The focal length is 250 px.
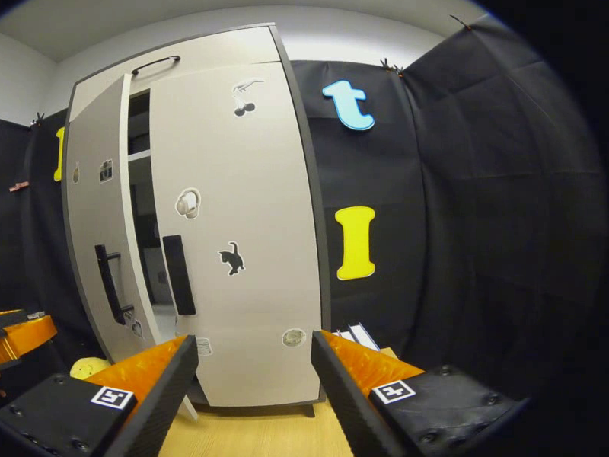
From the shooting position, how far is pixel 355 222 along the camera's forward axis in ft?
3.15

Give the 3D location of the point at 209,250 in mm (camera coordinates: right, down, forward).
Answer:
(-147, 39, 360)

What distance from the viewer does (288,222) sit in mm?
379

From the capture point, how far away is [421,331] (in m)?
1.02

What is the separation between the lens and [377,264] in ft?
3.26

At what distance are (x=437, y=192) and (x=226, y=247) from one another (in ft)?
3.05

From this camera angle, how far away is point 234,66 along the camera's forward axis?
13.83 inches

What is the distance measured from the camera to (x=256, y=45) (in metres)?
0.36

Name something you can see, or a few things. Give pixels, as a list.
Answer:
- wooden floor [246,450]

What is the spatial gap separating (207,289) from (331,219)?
25.58 inches

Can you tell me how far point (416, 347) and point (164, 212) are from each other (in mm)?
1290

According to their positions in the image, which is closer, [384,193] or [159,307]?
[159,307]

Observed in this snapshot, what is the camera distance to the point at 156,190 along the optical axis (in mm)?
339

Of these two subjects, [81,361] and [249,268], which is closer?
[249,268]

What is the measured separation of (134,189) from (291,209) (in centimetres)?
56.7

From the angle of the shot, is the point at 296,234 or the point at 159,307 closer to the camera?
the point at 296,234

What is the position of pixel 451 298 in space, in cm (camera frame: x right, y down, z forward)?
(63.6, 31.8, 86.0)

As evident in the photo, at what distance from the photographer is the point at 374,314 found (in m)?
1.02
